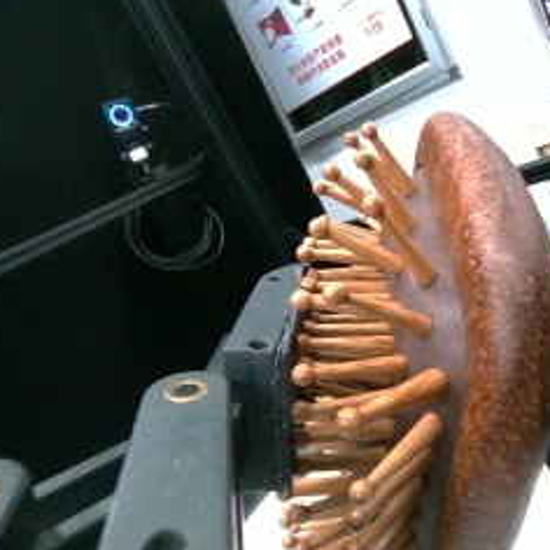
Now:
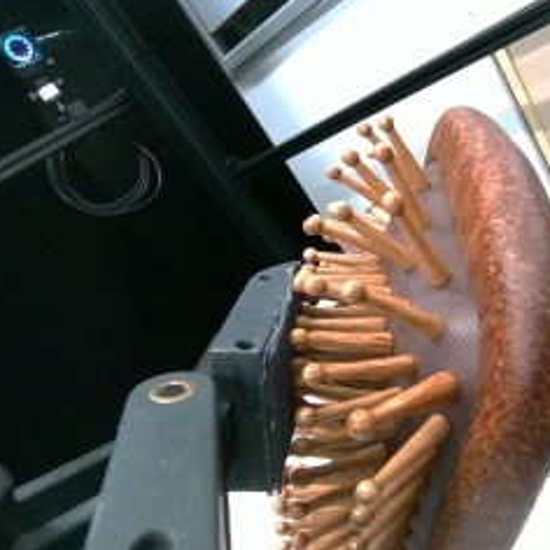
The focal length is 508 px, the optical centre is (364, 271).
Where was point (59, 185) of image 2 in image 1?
[132, 237]
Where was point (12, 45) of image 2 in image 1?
[116, 112]
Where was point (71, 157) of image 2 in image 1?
[146, 213]
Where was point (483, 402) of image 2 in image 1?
on the gripper
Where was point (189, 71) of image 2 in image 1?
[265, 147]
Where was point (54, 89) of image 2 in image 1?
[144, 152]
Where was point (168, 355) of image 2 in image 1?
hidden
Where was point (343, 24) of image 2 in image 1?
[411, 123]
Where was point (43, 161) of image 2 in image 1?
[122, 216]
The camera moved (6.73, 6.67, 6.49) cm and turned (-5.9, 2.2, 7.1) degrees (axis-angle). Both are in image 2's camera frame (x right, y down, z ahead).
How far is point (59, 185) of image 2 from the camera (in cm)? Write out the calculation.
In image 1: (132, 237)
Lens distortion: small
Without the rotation = (132, 237) rotated by (5.9, -2.2, -7.1) degrees = (100, 214)
Shift in x = 100 − 59 = 41 px
Pixels from centre = 100 − 364 = -264 px
Depth = (focal length × move right − pixels from centre × move ahead) / shift = (508 × 6.73 − (-264) × 6.49) / 41 = (3418.84 − (-1713.36)) / 41 = 5132.2 / 41 = 125.2 cm
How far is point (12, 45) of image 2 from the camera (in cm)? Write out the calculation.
In image 1: (116, 112)
Lens distortion: small
Without the rotation = (116, 112) rotated by (5.9, -2.2, -7.1) degrees = (60, 84)
Shift in x = 60 − 12 = 48 px
Pixels from centre = 60 − 364 = -304 px
Depth = (focal length × move right − pixels from centre × move ahead) / shift = (508 × 6.73 − (-304) × 6.49) / 48 = (3418.84 − (-1972.96)) / 48 = 5391.8 / 48 = 112.3 cm
